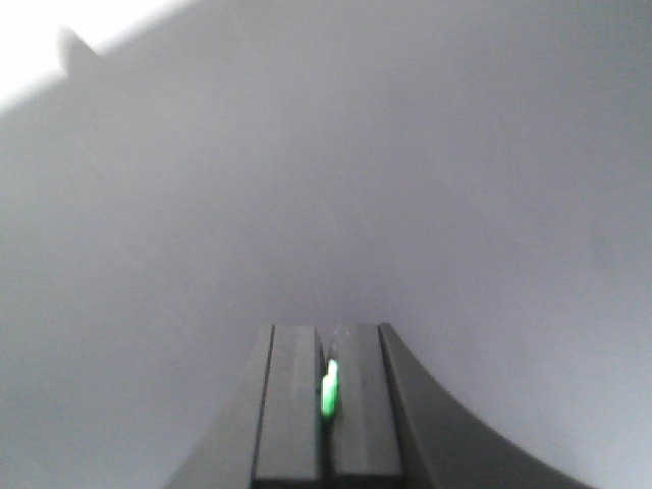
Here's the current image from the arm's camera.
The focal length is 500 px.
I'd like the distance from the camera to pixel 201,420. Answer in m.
About 0.250m from the camera.

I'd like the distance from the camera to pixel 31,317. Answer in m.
About 0.333m from the camera.

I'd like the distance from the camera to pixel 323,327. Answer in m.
About 0.254m from the camera.

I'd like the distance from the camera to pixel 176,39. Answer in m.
About 0.413m from the camera.

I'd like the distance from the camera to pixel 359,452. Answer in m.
About 0.076m from the camera.

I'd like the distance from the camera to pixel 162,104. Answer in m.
About 0.383m from the camera.

